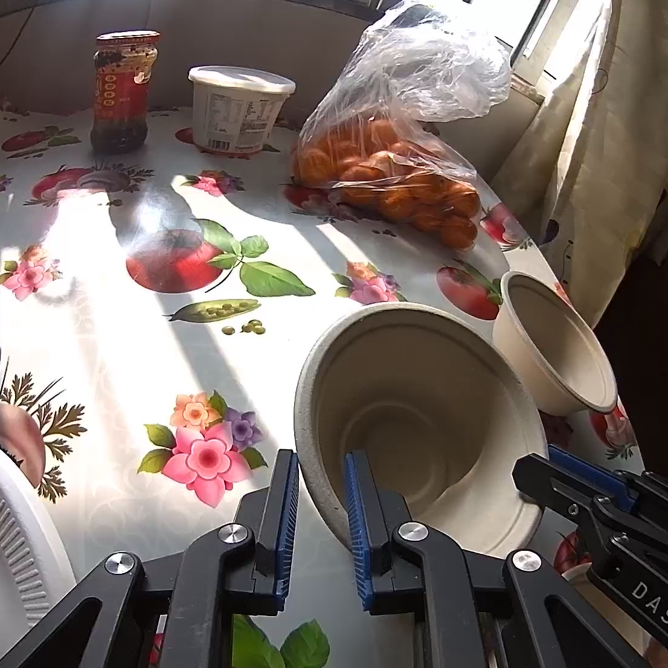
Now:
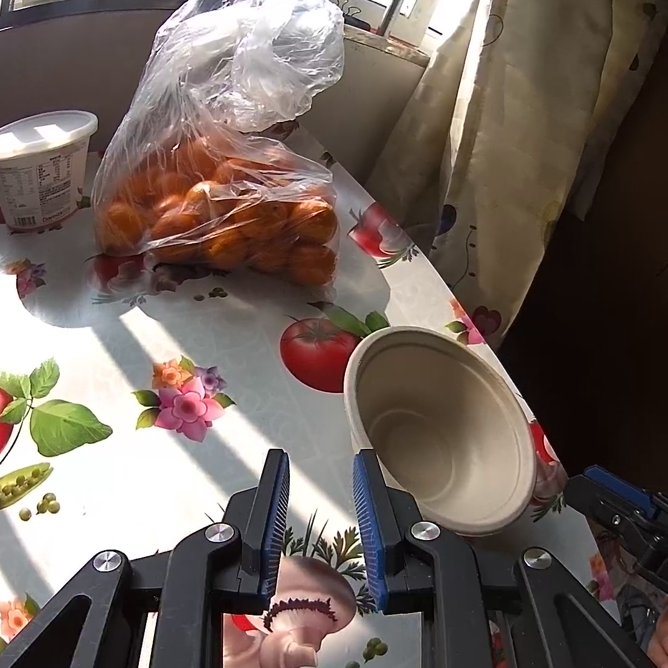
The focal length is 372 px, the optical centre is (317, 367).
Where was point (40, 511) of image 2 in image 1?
[244, 331]
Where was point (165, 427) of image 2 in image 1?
[358, 301]
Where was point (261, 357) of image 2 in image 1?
[424, 281]
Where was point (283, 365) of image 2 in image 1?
[440, 290]
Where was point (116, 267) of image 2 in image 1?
[306, 195]
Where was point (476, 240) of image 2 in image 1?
[572, 253]
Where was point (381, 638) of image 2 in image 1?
hidden
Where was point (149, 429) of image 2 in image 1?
[345, 299]
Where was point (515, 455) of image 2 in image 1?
[602, 383]
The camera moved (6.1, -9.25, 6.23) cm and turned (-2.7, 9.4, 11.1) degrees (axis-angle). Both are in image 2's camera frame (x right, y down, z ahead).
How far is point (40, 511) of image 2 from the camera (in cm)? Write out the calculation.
Match in image 1: (244, 331)
Lens distortion: too large to triangulate
Estimated depth ~ 13.9 cm
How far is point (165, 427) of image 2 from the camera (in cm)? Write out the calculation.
Match in image 1: (358, 301)
Lens distortion: too large to triangulate
Estimated depth ~ 19.4 cm
